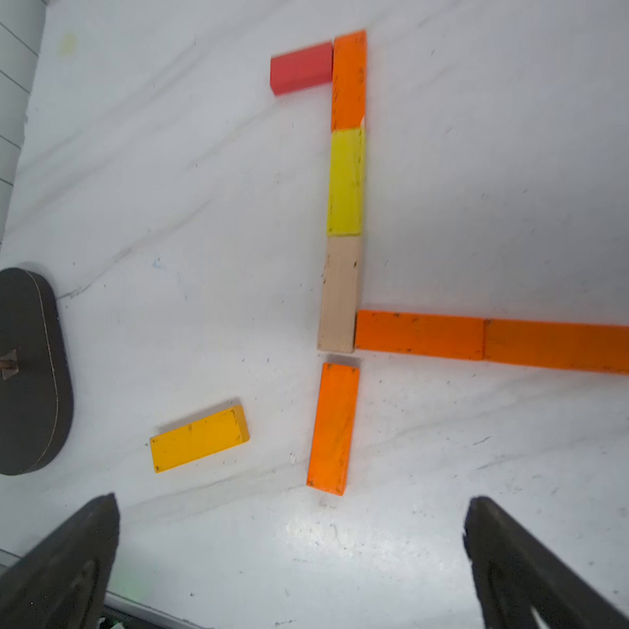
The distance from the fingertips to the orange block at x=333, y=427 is 18 cm.
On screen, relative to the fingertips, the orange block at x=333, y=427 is higher.
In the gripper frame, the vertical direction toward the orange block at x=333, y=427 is down.
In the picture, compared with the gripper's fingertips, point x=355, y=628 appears lower.
